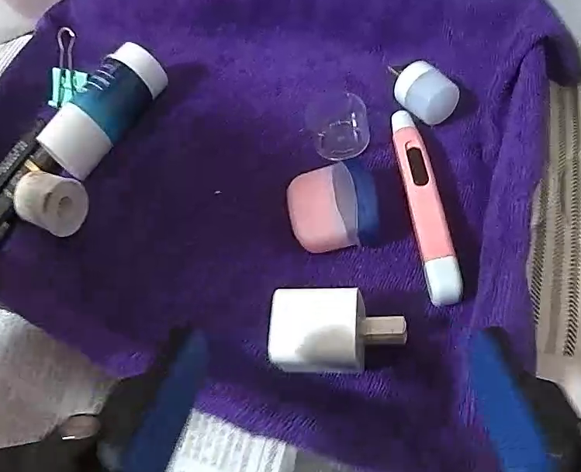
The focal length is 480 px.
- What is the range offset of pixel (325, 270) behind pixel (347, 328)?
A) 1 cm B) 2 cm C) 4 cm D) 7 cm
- C) 4 cm
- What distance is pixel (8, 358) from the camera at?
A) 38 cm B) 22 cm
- B) 22 cm
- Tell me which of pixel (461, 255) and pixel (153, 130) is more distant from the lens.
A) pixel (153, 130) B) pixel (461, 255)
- A) pixel (153, 130)
